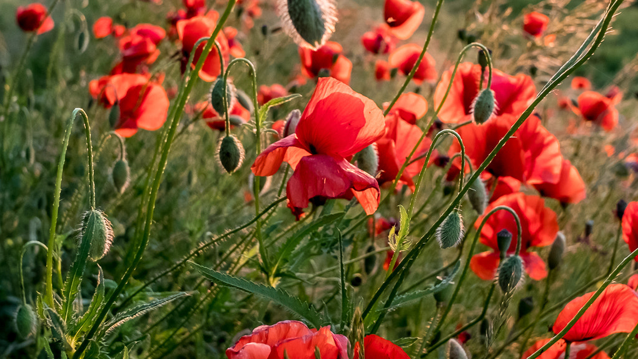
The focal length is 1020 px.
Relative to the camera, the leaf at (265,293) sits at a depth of 27.6cm.
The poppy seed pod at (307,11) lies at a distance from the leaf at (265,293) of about 7.7cm.
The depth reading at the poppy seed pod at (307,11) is 27.7cm.
